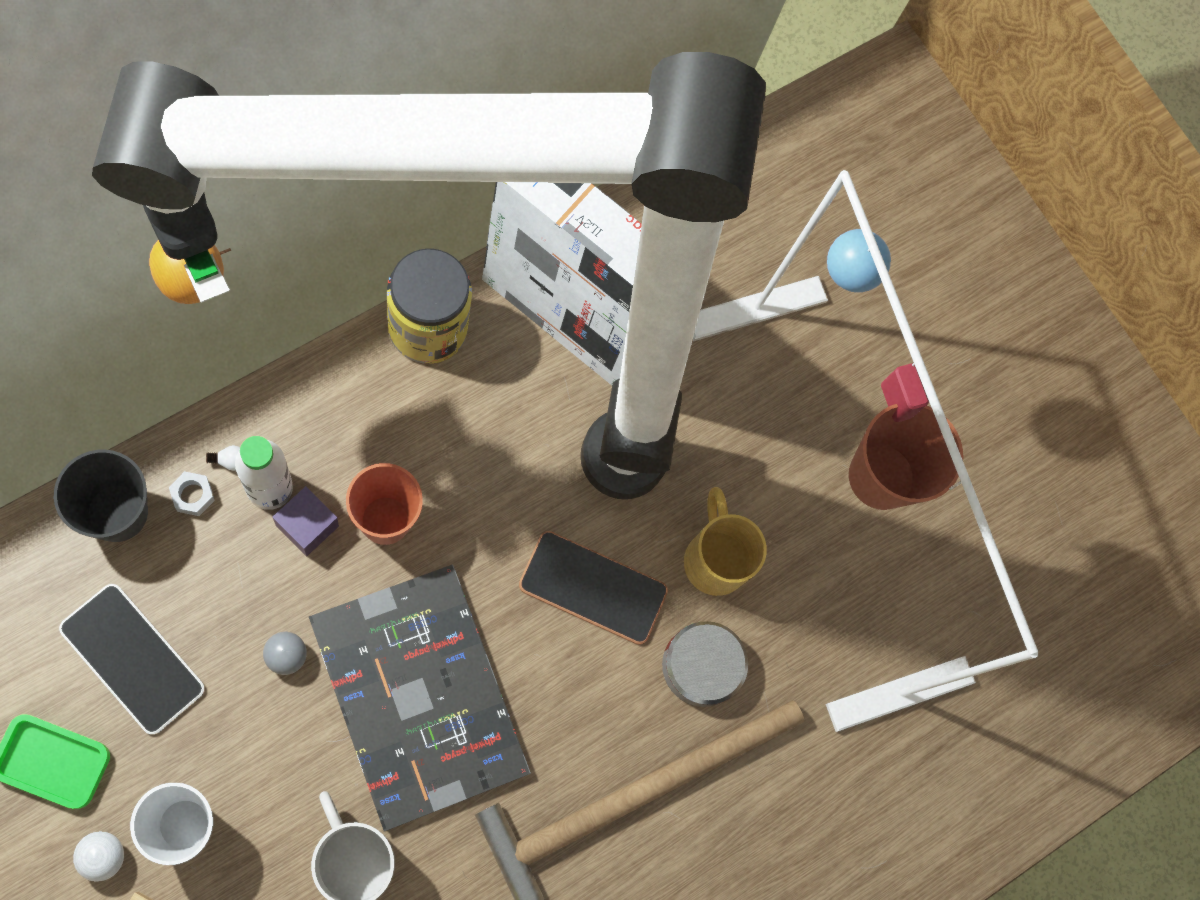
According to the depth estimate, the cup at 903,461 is 1.44m from the camera.
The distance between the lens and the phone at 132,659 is 1.53m.
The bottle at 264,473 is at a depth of 1.48m.
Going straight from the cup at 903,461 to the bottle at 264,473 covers 0.60m.
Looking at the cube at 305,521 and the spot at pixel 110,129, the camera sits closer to the spot at pixel 110,129.
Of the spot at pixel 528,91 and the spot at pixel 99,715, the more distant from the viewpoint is the spot at pixel 528,91.
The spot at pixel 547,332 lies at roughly 1.68m from the camera.
